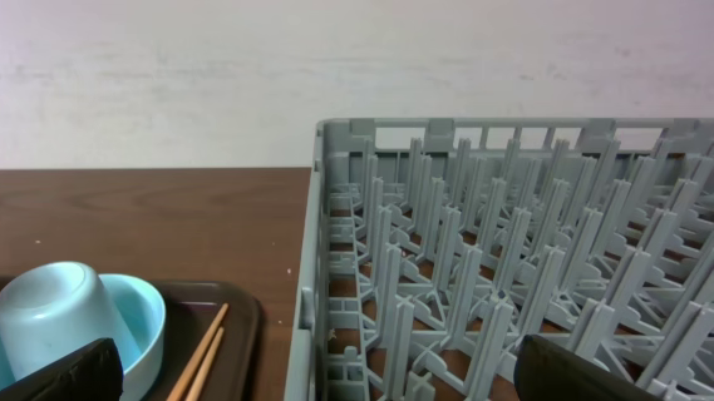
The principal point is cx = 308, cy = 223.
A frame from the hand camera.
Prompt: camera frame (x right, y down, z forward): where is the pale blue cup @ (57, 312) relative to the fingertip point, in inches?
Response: (-5.8, 0.7, 5.6)

